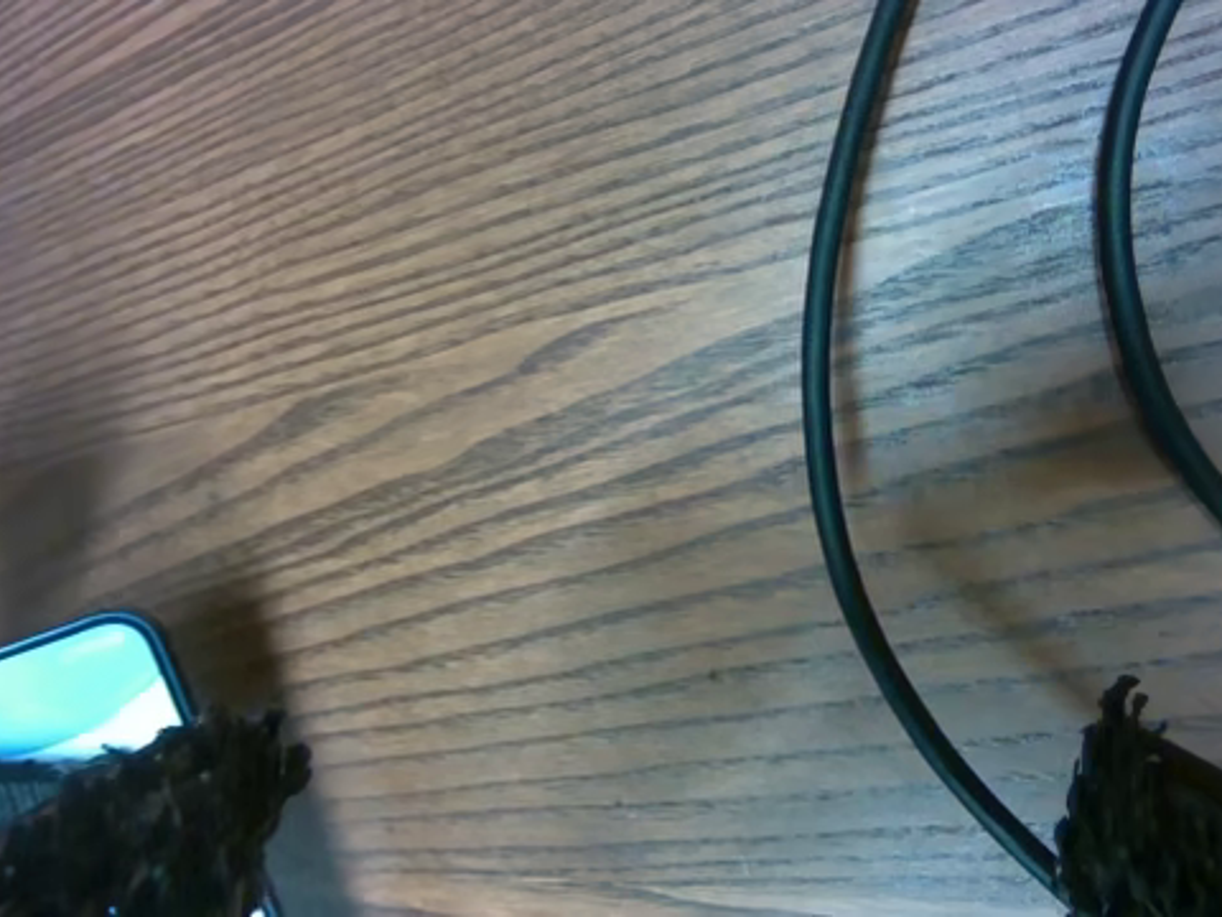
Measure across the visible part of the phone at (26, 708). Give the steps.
Real span: about 2.6 cm
Edges: (5, 648), (45, 761)
Span in the image = sqrt((45 - 5)^2 + (761 - 648)^2) = 120 px
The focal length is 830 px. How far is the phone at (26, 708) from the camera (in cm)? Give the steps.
Depth = focal length * real span / span in the image = 830 * 2.6 / 120 = 18.0 cm
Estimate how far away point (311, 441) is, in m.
0.198
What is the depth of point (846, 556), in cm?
15.1
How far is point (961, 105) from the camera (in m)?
0.136
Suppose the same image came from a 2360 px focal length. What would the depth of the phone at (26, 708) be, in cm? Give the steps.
Depth = focal length * real span / span in the image = 2360 * 2.6 / 120 = 51.1 cm
